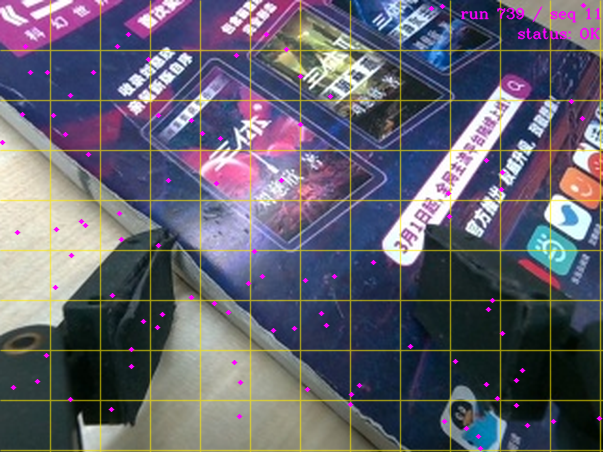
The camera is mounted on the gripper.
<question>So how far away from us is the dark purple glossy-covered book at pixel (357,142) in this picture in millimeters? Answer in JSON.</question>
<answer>{"answer_mm": 117}</answer>
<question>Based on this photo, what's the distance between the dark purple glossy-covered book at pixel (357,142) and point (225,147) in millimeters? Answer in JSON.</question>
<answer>{"answer_mm": 38}</answer>
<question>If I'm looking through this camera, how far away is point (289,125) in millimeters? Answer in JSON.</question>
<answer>{"answer_mm": 115}</answer>
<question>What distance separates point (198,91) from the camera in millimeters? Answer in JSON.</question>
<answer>{"answer_mm": 114}</answer>
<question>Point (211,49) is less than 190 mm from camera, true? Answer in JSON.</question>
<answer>{"answer": true}</answer>
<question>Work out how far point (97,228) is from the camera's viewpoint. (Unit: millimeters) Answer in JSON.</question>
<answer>{"answer_mm": 110}</answer>
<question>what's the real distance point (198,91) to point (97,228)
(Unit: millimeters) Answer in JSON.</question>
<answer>{"answer_mm": 48}</answer>
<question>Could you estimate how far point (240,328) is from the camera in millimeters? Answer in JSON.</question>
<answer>{"answer_mm": 100}</answer>
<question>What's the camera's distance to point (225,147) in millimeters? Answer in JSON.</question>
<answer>{"answer_mm": 104}</answer>
